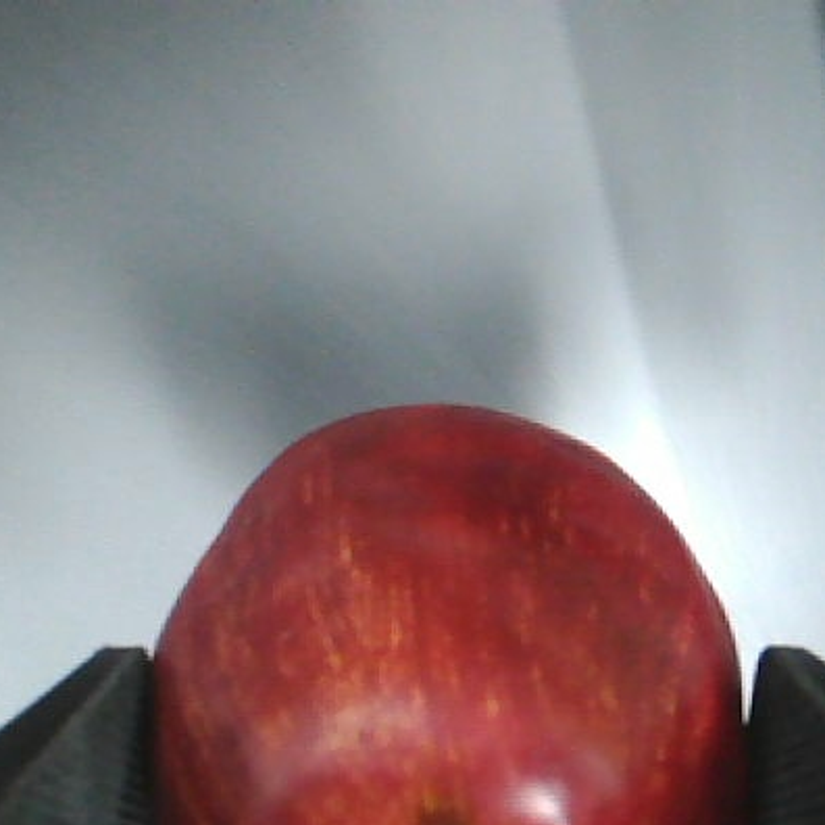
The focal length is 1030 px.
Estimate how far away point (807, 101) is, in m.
0.223
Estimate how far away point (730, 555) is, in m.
0.248
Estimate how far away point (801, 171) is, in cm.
22.8
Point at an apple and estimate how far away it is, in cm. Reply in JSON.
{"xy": [451, 755], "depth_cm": 9.5}
